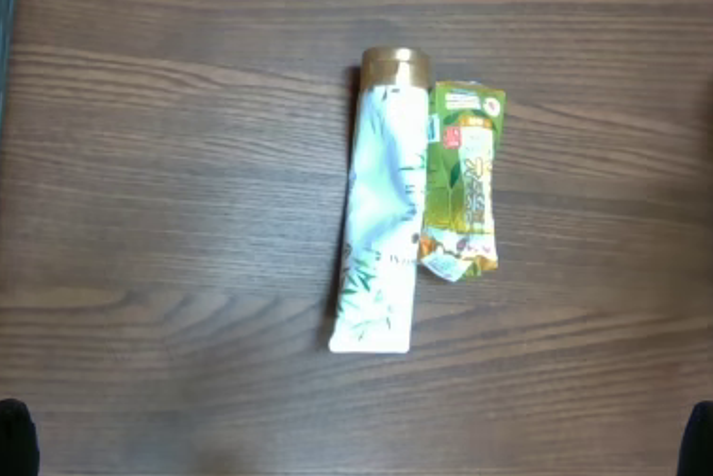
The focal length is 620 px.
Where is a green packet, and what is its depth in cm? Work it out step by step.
Pixel: (464, 104)
Endpoints: (456, 280), (466, 84)
Size in the image = √((466 − 456)² + (280 − 84)²) = 196 px
Real size ≈ 13.9 cm
Depth = focal length × real size ÷ size in the image = 620 × 13.9 ÷ 196 = 44.0 cm
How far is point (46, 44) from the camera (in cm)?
41.6
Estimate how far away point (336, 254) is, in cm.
44.9
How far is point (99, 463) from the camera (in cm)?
40.5
